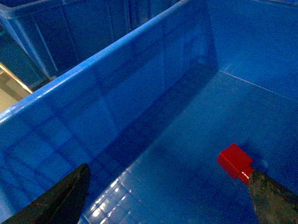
Query: Which way is the red block seen at (235, 160) from the fingertips, left or right, and how far, in inches? Digits only. Positive means right.
Result: +4.5
Query: In gripper-forward terms, how far away is the red block seen at (235, 160) from the tips, in inches? Digits only.
Result: 5.2
